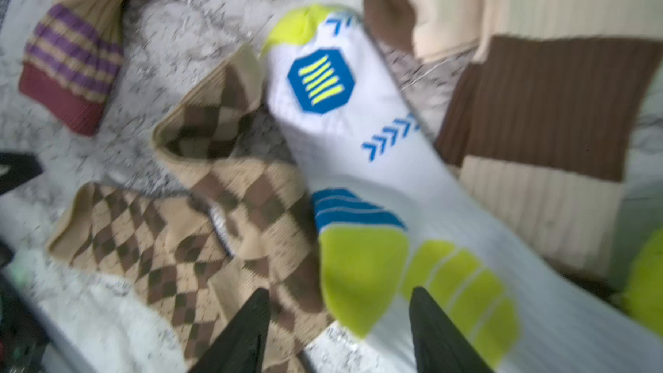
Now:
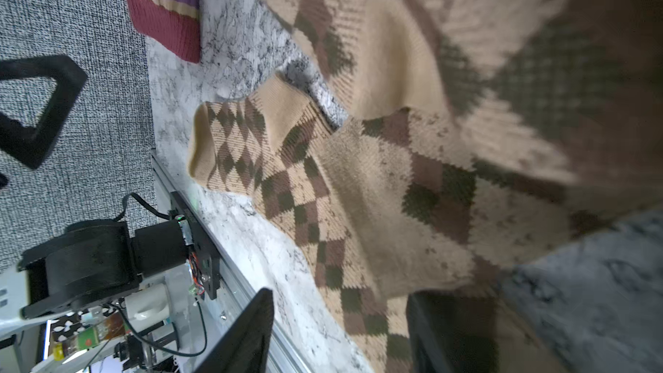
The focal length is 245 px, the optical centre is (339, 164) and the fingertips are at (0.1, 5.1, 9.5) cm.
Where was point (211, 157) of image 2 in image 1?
[84, 234]
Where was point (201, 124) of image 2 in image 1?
[81, 201]
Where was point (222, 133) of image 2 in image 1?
[107, 215]
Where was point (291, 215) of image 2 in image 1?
[172, 301]
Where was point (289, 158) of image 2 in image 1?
[181, 257]
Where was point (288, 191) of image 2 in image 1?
[173, 281]
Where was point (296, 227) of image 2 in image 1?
[175, 310]
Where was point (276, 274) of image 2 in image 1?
[137, 354]
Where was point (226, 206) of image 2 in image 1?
[83, 283]
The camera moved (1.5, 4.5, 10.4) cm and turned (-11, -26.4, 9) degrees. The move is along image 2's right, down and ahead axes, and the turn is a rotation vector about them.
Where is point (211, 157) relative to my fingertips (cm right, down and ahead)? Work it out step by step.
Same point in image 1: (84, 234)
Lens distortion: small
Corrected for the turn = (84, 234) rotated by (11, 26.4, -9) degrees = (262, 194)
Shift in x = 262 − 211 = 51 px
Pixels from centre = 262 − 339 = -77 px
Depth = (focal length × move right − pixels from centre × move ahead) ÷ shift = (245 × 1.5 − (-77) × 10.4) ÷ 51 = (367.5 − (-800.8)) ÷ 51 = 1168.3 ÷ 51 = 22.9 cm
Right of the camera = (x − centre x) × depth ÷ focal length = (211 − 339) × 22.9 ÷ 245 = -12.0 cm
Down from the camera = (y − centre y) × depth ÷ focal length = (157 − 164) × 22.9 ÷ 245 = -0.7 cm
From the fingertips = (right, down, depth) − fingertips = (-12.0, -0.7, 22.9) − (0.1, 5.1, 9.5) = (-12.1, -5.8, 13.4) cm
Is that point where the fingertips would close? no
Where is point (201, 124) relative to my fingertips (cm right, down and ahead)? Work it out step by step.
Same point in image 1: (81, 201)
Lens distortion: small
Corrected for the turn = (81, 201) rotated by (11, 26.4, -9) degrees = (254, 171)
Shift in x = 254 − 201 = 53 px
Pixels from centre = 254 − 339 = -85 px
Depth = (focal length × move right − pixels from centre × move ahead) ÷ shift = (245 × 1.5 − (-85) × 10.4) ÷ 53 = (367.5 − (-884)) ÷ 53 = 1251.5 ÷ 53 = 23.6 cm
Right of the camera ≈ -13.3 cm
Down from the camera ≈ -3.6 cm
From the fingertips = (right, down, depth) − fingertips = (-13.3, -3.6, 23.6) − (0.1, 5.1, 9.5) = (-13.4, -8.7, 14.1) cm
Is that point where the fingertips would close? no
